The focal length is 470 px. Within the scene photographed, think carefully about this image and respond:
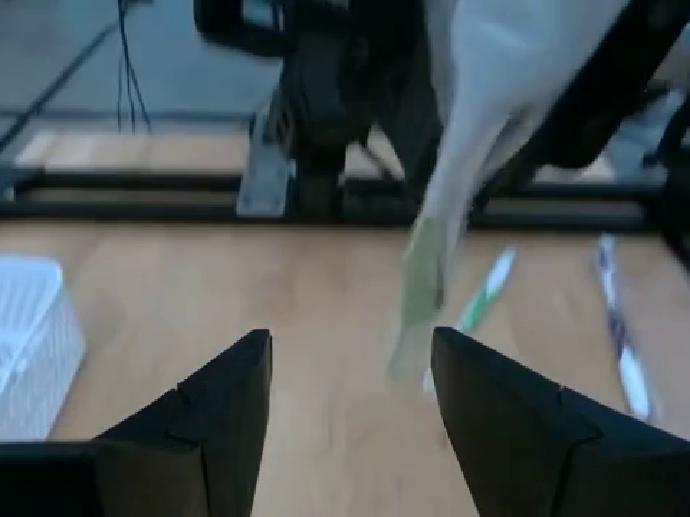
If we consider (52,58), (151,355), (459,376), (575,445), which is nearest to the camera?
(575,445)

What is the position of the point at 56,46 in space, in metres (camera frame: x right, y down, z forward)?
(-1.842, -1.355, 2.812)

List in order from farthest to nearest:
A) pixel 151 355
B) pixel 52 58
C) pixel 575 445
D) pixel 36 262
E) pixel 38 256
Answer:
pixel 52 58, pixel 38 256, pixel 151 355, pixel 36 262, pixel 575 445

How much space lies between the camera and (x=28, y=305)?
0.347m

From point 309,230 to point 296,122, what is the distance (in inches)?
4.60

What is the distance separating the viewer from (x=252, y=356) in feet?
0.285

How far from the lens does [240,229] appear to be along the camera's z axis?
482 millimetres

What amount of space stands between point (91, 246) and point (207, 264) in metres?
0.127

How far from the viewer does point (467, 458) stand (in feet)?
0.292

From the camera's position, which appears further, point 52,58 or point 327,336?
point 52,58

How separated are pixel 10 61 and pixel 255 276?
10.515 feet

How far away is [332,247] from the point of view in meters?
0.470

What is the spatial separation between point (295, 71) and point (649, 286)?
1.239 feet

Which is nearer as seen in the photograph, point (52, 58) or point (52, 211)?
point (52, 211)

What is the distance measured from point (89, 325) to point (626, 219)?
1.741 feet

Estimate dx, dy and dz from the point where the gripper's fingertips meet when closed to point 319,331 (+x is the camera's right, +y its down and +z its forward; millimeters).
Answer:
(-23, 42, 288)

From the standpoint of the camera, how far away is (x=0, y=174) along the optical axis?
19.30 inches

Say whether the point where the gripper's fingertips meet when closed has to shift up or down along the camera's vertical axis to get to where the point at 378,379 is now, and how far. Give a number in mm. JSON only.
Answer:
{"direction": "down", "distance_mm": 75}

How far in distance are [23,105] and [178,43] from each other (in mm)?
1024

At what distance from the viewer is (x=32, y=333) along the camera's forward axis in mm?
280

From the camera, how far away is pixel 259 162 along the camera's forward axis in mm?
525

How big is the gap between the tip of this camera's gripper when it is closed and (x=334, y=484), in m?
0.240

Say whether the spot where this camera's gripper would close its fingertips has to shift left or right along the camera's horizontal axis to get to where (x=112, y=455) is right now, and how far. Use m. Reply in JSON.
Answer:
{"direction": "left", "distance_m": 0.020}

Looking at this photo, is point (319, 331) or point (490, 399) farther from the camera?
point (319, 331)

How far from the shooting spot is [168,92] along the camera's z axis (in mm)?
2426

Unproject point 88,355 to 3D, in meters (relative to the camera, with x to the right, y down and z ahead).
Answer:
(-0.212, 0.080, 0.365)

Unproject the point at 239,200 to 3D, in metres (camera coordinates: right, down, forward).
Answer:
(-0.111, -0.061, 0.480)
